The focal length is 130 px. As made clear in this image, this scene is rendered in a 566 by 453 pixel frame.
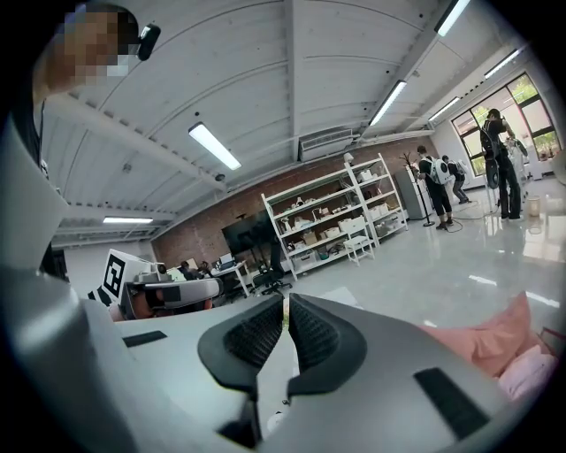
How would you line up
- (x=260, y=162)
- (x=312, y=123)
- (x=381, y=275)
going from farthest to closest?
(x=260, y=162)
(x=312, y=123)
(x=381, y=275)

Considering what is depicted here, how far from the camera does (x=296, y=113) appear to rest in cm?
189.0

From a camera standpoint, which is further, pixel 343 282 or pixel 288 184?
pixel 288 184

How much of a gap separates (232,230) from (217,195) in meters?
1.205

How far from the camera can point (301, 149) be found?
297.7 cm

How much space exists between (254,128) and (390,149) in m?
4.281

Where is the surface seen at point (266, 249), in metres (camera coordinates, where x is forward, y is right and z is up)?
(3.382, -0.505, -0.534)

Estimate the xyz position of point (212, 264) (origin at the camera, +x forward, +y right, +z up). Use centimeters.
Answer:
(361.5, -219.3, -106.7)

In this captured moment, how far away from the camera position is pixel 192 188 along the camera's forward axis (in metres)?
3.072

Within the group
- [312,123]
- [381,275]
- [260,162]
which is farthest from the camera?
[260,162]

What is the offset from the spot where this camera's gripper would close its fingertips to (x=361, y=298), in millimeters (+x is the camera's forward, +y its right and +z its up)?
(1440, 1019, -885)

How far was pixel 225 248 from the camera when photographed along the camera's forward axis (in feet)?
11.890

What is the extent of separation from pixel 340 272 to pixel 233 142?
3.358 meters

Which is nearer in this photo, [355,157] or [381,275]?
[381,275]

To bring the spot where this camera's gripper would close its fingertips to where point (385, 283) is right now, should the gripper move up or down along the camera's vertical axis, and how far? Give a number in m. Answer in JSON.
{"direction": "down", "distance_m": 0.722}

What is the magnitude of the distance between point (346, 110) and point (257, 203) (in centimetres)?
319.6

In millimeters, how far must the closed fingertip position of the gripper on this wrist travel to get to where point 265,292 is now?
2936

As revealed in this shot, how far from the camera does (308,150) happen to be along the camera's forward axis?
3.001m

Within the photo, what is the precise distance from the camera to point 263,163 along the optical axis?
336.5 cm

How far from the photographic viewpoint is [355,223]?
2745 millimetres

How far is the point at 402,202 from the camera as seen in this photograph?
10.979 ft

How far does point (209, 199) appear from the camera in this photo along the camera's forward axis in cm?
361.1

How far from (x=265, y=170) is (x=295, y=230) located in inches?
77.78

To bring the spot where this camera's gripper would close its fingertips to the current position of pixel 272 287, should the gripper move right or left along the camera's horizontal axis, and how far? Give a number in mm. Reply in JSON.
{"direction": "left", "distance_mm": 279}

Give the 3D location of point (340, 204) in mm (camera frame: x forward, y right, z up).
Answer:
(3455, 1489, 666)

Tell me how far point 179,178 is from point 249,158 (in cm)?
173.1

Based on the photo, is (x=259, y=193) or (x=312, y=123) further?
(x=259, y=193)
